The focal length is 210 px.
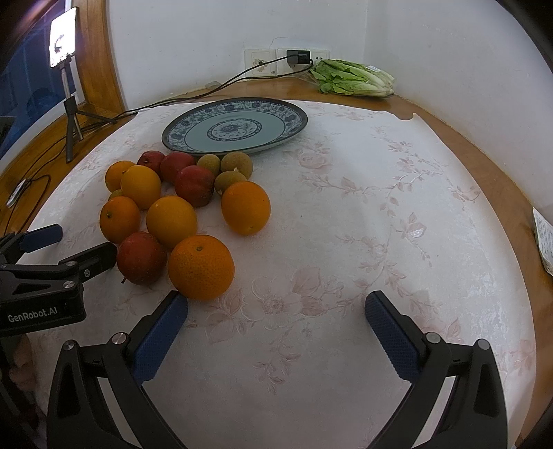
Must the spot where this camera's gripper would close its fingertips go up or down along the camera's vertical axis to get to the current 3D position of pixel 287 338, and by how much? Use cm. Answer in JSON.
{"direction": "down", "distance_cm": 1.9}

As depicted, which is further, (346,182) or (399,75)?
(399,75)

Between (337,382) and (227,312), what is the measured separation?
7.1 cm

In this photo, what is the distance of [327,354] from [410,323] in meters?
0.046

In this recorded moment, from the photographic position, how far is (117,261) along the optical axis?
10.2 centimetres

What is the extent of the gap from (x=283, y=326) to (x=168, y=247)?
0.086m

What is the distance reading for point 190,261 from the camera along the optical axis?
0.097m

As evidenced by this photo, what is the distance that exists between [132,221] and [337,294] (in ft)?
0.478

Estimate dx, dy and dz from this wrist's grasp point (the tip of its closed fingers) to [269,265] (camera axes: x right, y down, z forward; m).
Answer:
(-0.005, -0.016, 0.001)

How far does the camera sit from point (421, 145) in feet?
0.774

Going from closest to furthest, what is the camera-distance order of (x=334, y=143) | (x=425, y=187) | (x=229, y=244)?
(x=229, y=244)
(x=425, y=187)
(x=334, y=143)

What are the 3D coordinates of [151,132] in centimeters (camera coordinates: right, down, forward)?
(-19.3, -15.5, 26.4)

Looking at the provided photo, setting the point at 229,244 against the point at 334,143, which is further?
the point at 334,143

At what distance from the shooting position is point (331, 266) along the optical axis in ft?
0.425

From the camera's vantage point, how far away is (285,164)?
0.644 feet

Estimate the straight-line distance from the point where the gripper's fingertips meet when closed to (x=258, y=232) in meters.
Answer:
0.042

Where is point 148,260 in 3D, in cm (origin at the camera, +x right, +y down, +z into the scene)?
(-7.3, 1.6, 10.5)

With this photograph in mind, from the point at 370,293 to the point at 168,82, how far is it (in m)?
0.600

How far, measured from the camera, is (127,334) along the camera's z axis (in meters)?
0.061

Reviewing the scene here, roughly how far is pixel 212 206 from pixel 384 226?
134 mm

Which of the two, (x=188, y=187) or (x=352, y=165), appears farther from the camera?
(x=352, y=165)

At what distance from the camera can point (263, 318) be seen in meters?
0.110

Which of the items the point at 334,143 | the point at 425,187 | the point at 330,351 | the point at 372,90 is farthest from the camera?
the point at 372,90

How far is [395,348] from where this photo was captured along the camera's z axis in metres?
0.071

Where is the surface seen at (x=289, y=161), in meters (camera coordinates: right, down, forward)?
(0.013, -0.069, 0.200)

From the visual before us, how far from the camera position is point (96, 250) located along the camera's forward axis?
0.337 ft

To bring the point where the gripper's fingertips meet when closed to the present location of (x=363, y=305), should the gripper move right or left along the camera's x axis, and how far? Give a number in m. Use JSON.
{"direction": "right", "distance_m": 0.049}
